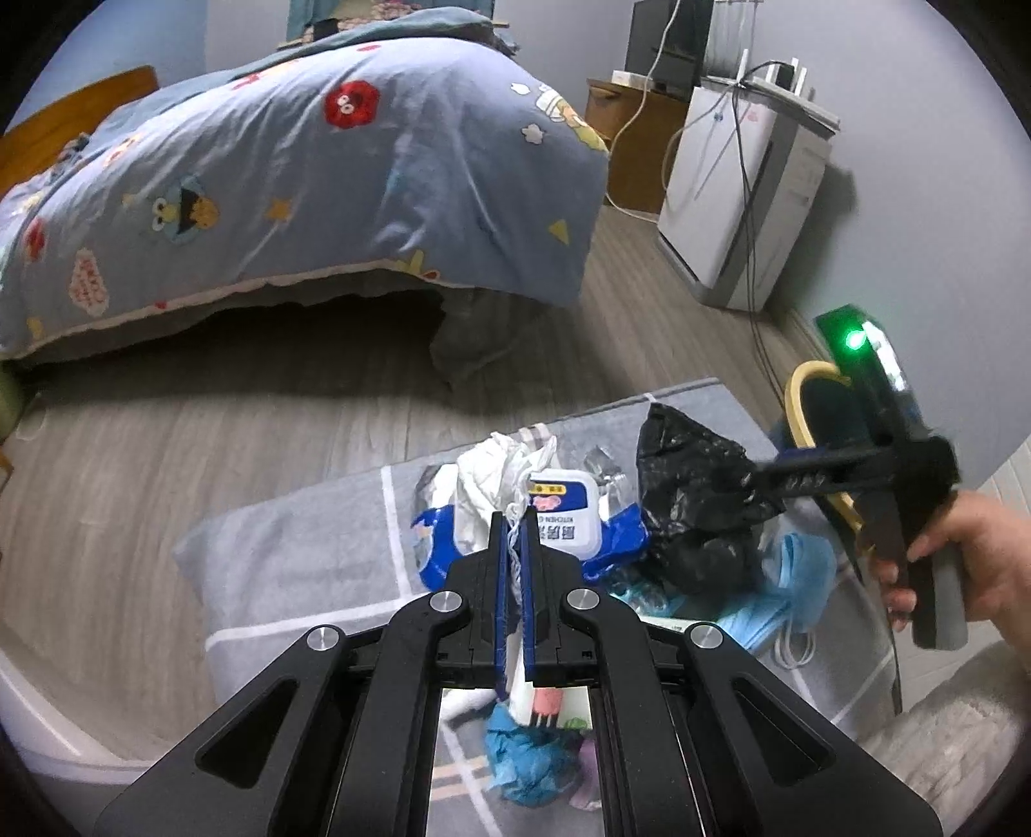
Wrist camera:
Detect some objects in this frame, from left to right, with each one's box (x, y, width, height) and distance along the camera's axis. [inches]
1. wooden cabinet: [584, 79, 104, 135], 49.0 in
2. crumpled blue plastic wrapper: [602, 565, 84, 53], 8.8 in
3. black plastic bag: [637, 403, 147, 215], 8.8 in
4. white air purifier: [658, 82, 180, 229], 22.5 in
5. blue face mask: [717, 533, 119, 135], 9.1 in

